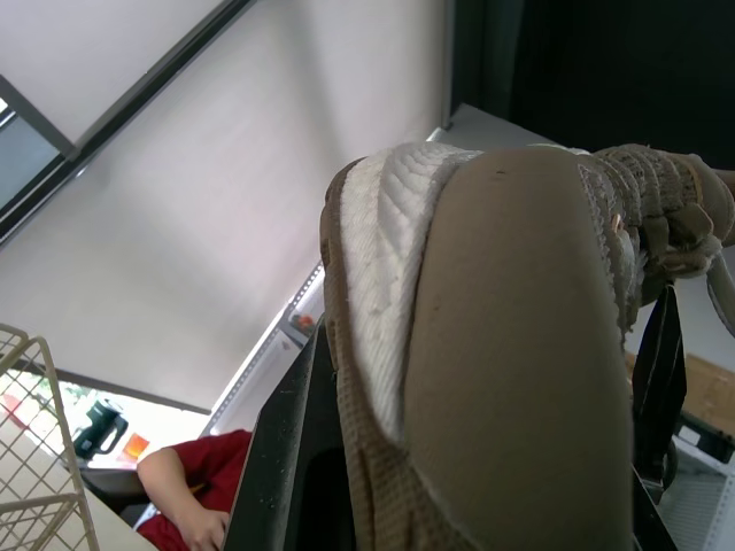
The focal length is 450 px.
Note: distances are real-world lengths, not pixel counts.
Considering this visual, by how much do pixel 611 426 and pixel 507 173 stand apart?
0.048 metres

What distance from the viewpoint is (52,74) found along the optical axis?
86.6 cm

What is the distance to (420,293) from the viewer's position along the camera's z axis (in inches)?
2.92

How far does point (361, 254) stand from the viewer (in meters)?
0.078

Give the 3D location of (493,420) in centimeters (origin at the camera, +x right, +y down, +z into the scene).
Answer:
(1.8, 2.3, 6.9)

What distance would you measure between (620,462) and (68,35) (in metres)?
1.120

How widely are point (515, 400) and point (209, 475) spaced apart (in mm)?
1192

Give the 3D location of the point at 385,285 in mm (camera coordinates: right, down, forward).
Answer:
(2, 2, 74)

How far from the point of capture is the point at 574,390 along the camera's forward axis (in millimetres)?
69

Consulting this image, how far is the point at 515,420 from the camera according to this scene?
0.068 meters

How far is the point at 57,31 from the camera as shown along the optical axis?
33.35 inches

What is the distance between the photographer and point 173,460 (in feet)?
3.279

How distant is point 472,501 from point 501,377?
1.9 centimetres

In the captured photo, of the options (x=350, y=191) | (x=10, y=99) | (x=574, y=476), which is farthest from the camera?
(x=10, y=99)

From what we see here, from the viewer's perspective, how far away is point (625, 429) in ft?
0.221

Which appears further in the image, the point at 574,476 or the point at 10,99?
the point at 10,99

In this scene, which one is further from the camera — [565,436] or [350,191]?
[350,191]

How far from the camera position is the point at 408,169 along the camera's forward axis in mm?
95

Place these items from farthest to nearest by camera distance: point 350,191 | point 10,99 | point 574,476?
point 10,99 → point 350,191 → point 574,476

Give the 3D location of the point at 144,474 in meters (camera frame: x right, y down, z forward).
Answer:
(-0.480, 0.426, 0.941)

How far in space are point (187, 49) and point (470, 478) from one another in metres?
1.260

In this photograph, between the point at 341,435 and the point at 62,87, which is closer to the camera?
the point at 341,435
